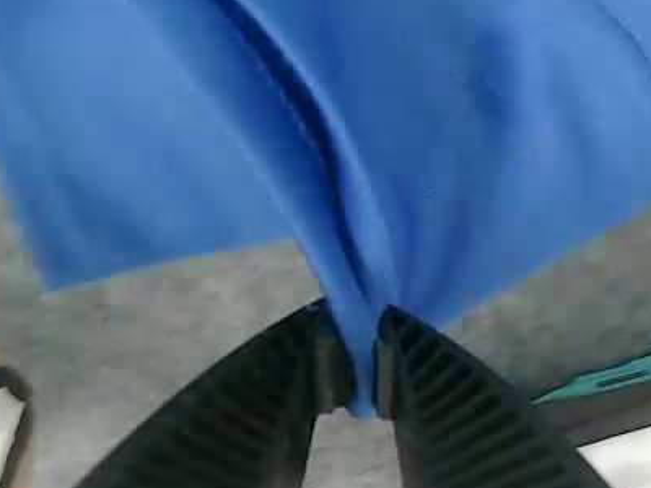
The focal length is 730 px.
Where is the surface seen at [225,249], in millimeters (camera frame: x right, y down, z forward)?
(-32, 2, 240)

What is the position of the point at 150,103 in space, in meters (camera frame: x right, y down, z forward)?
(-0.048, -0.039, 0.207)

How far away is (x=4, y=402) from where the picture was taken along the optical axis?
265 mm

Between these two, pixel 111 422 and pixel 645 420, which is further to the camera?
pixel 111 422

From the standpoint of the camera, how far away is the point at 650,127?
20.1cm

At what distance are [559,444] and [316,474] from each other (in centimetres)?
20.1

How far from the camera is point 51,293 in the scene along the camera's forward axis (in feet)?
0.824

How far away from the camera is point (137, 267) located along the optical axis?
0.245 m

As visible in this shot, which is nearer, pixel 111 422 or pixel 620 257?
pixel 620 257

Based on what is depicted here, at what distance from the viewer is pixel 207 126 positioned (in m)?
0.209

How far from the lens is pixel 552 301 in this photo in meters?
0.244

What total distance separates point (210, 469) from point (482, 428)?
36 millimetres

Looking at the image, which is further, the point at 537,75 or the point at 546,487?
the point at 537,75

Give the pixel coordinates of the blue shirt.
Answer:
[446, 54]

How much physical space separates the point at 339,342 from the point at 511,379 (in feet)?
0.495

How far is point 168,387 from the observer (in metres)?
0.267

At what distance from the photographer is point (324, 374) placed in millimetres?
122

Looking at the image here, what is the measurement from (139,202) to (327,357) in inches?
4.60
